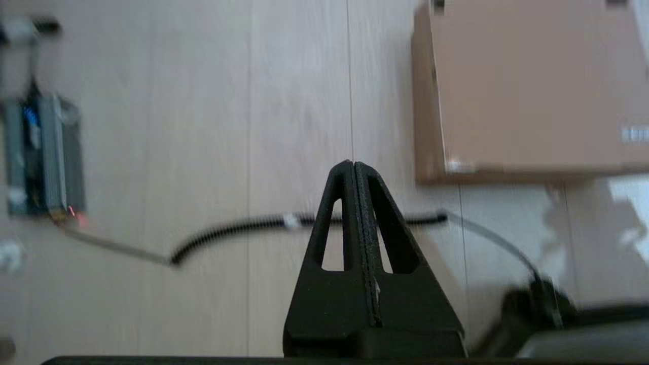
Quick one: depth of pixel (251, 219)? A rough figure will do.
=> roughly 26 inches
Please tell me the depth of pixel (321, 132) as seen from the camera. A rough figure will do.
=> roughly 27 inches
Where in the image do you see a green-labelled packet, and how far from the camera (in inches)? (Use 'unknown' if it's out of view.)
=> unknown
